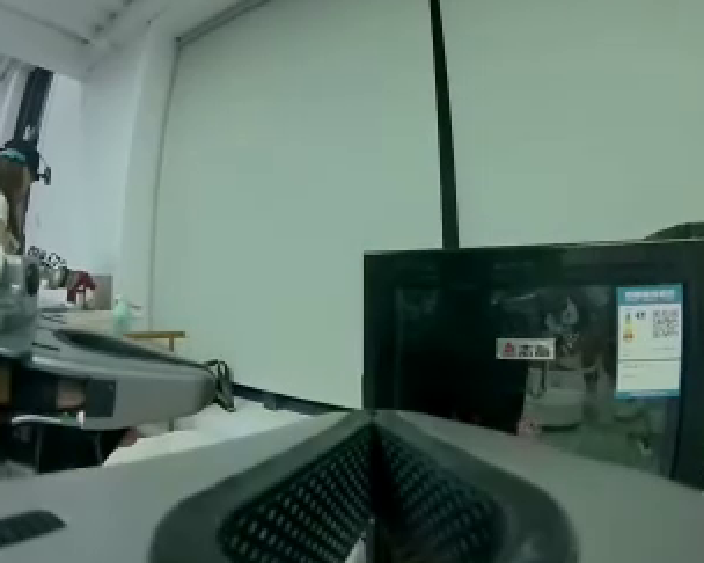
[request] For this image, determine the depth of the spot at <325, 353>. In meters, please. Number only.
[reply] 1.407
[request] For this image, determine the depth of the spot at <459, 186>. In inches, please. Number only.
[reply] 44.8
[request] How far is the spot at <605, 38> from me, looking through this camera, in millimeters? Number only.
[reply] 841
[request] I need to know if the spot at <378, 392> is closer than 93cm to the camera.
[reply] Yes
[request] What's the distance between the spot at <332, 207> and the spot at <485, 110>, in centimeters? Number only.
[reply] 68.2
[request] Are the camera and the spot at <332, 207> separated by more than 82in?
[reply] No
